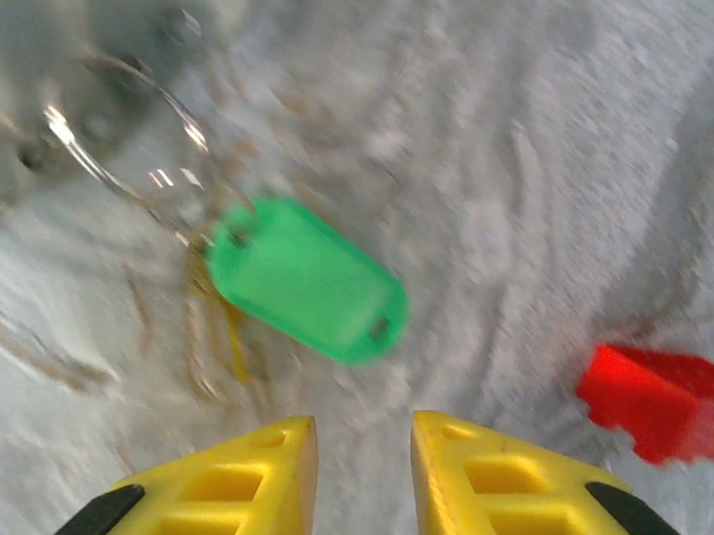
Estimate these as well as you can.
**Question:** To make the green key at (306, 279) bump the red key at (659, 396) by a sideways shove, should the shove go rightward or leftward, as the camera sees it?
**Answer:** rightward

**Question:** An arrow in the image starts at the red key at (659, 396) and ends at the green key at (306, 279). Ignoring vertical movement, which way does it point, right or left?
**Answer:** left

**Question:** Measuring distance in pixels from the image's bottom edge, which of the green key at (306, 279) or the red key at (659, 396) is farther?
**Answer:** the green key

